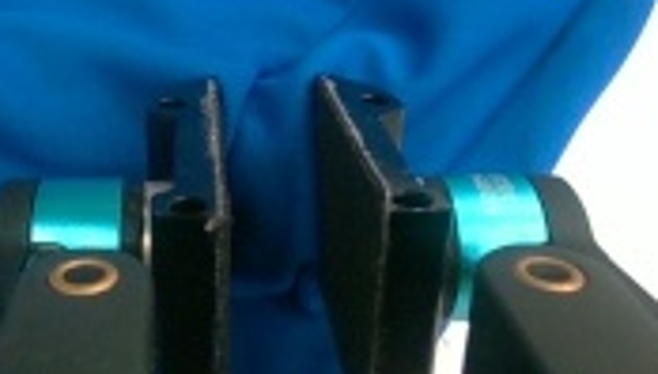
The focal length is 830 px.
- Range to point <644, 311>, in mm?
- 74 millimeters.
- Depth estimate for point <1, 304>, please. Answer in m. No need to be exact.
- 0.07 meters.
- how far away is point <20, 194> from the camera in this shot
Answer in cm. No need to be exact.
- 9 centimeters.
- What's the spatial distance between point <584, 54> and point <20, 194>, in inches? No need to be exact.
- 4 inches.
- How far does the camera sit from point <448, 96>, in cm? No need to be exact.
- 15 centimeters.
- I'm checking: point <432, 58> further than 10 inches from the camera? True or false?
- False.
